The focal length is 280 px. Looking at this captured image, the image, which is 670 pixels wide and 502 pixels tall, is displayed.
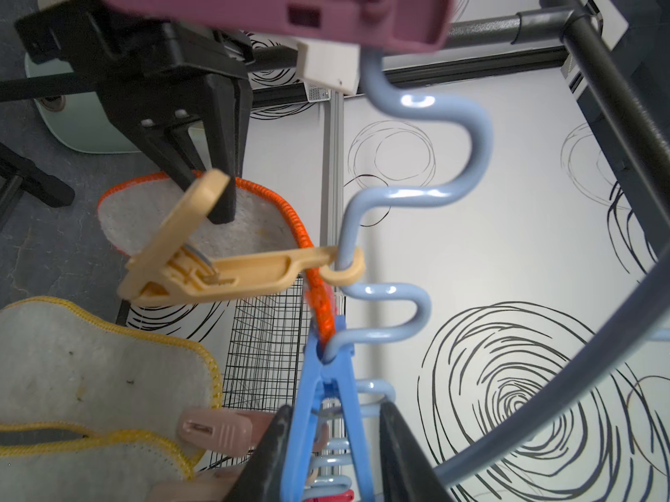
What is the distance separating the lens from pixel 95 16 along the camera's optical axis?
0.366 ft

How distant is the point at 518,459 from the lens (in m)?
0.389

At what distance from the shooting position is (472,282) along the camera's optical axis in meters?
0.493

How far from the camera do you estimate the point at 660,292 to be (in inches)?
2.95

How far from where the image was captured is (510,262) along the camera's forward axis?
1.622 ft

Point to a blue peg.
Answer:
(326, 392)

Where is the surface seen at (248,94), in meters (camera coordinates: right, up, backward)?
(-0.053, 0.090, -0.173)

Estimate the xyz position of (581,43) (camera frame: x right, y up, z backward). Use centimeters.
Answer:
(17.0, 13.3, -19.1)

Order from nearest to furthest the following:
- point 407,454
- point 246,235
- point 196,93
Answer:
point 407,454 < point 196,93 < point 246,235

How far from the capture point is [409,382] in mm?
452

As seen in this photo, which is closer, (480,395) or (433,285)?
(480,395)

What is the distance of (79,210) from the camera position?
455 millimetres

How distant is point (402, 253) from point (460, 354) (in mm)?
189

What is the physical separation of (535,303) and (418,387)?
23.4cm

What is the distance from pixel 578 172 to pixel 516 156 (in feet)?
0.363

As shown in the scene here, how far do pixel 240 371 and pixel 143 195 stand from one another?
40.2 centimetres

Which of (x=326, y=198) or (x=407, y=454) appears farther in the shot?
(x=326, y=198)

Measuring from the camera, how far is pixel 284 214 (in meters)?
0.165
